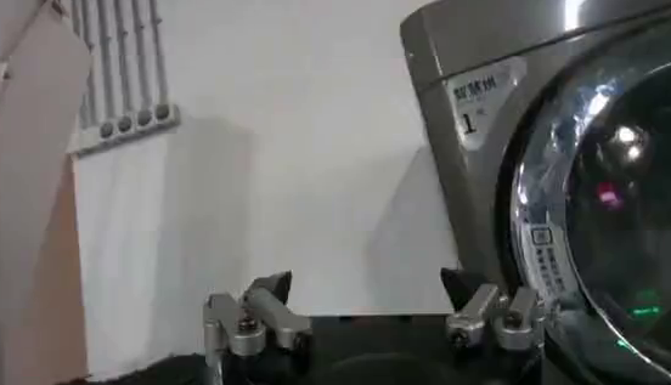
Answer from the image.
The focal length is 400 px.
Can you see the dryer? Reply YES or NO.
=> YES
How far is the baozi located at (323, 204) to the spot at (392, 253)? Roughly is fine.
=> This image doesn't seem to have a baozi in it.
